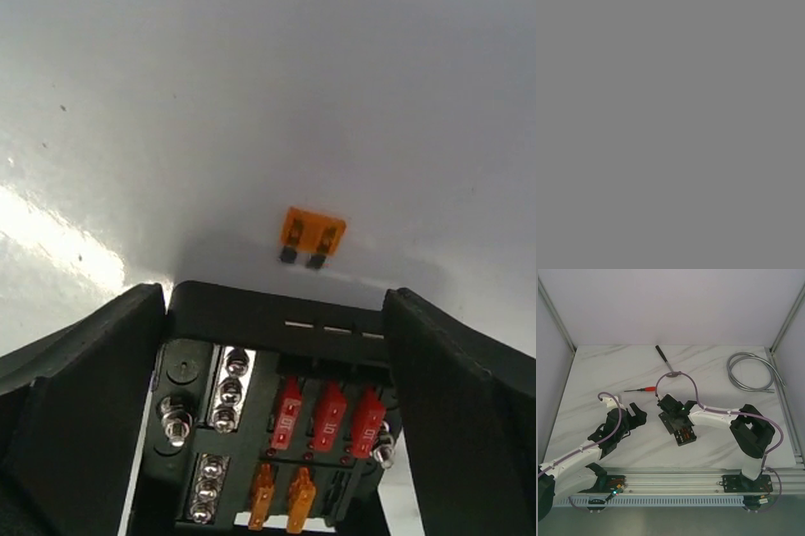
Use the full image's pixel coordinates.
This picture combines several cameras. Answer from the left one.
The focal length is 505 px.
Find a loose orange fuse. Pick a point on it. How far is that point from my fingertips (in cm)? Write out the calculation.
Where the fingertips would meet: pixel (263, 297), depth ≈ 14.9 cm
Loose orange fuse: pixel (313, 234), depth ≈ 15.8 cm
Forward = object depth − fingertip depth = 15.8 − 14.9 = 0.9 cm
Right of the fingertips ≈ 1.5 cm
Down from the fingertips ≈ -1.8 cm
Distance = √(forward² + right² + down²) = √(0.9² + 1.5² + (-1.8)²) = 2.5 cm
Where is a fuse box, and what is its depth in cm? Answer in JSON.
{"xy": [279, 417], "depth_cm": 14.8}
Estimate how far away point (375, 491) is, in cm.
17.4
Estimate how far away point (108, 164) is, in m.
0.146
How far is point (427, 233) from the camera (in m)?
0.164
